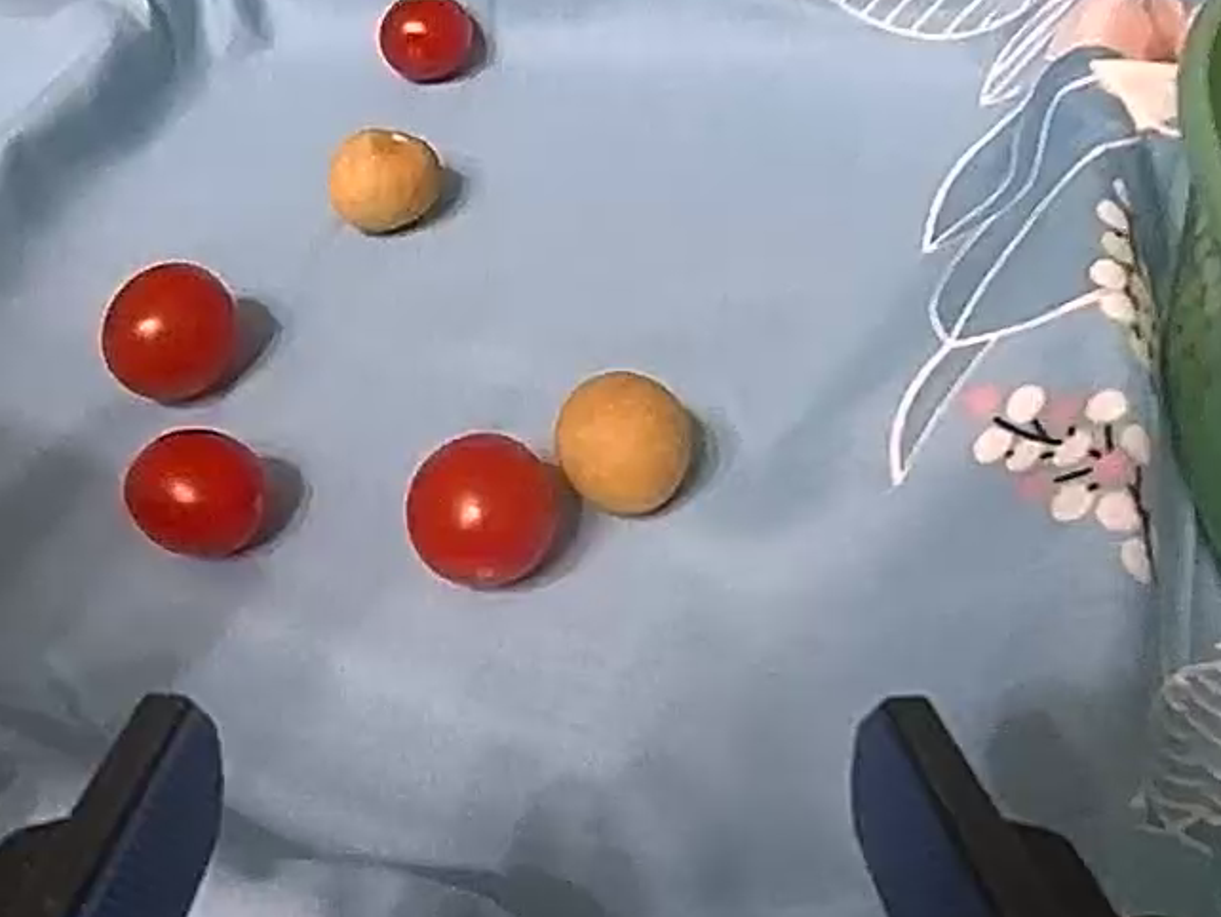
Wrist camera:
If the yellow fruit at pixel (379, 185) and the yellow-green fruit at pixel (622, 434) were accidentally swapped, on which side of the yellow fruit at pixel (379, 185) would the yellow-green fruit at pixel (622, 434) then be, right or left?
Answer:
left
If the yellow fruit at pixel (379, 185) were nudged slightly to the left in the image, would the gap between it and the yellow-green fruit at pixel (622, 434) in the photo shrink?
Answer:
no
